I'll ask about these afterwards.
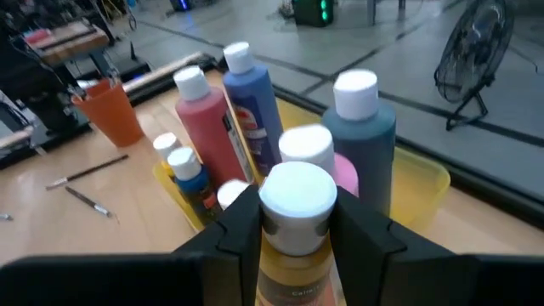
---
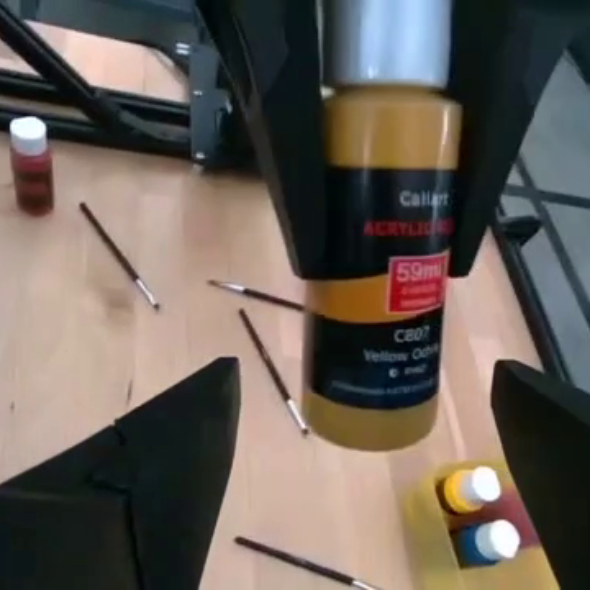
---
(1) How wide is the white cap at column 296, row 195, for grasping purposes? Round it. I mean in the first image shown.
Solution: 1 in
